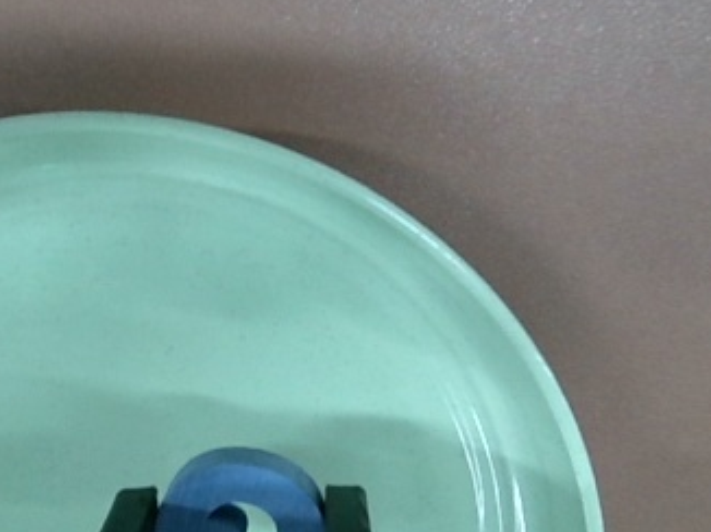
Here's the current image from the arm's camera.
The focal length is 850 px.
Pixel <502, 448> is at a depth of 18.1 cm.
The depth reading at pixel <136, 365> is 18.2 cm.
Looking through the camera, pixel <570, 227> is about 18.1 cm away.
